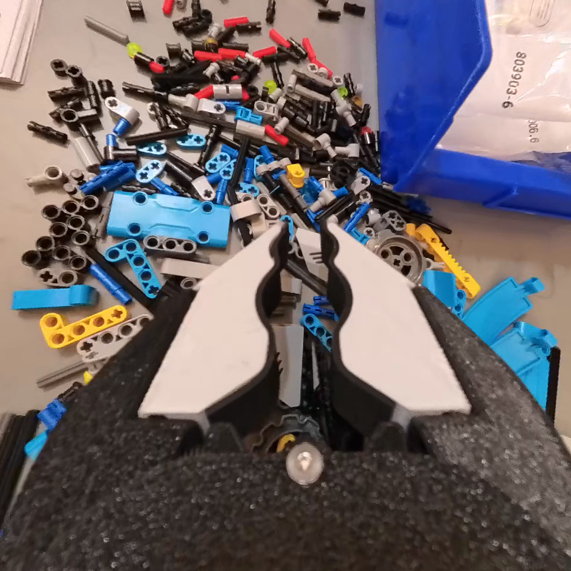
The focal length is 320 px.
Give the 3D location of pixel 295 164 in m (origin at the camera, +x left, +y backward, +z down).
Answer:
(-0.007, -0.184, -0.072)

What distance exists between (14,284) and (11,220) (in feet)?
0.10

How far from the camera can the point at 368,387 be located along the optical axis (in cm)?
6.8

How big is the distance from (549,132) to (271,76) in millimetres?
172

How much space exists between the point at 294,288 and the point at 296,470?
0.12 meters

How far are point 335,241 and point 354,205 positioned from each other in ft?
0.27

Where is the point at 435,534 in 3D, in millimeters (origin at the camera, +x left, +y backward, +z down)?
(-21, -46, 34)

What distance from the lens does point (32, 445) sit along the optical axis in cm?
14.3

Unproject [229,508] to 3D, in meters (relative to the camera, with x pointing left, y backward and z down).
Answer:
(0.008, -0.050, 0.032)

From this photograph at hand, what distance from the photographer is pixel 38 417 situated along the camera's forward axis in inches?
5.77

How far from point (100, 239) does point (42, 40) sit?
0.381 feet

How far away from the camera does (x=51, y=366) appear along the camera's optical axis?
154 millimetres

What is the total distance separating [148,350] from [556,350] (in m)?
0.24

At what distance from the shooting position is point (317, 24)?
0.21m

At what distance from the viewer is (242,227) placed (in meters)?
0.17

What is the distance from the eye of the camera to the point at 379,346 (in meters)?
0.08

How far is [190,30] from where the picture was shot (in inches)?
7.37

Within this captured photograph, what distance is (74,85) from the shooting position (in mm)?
172
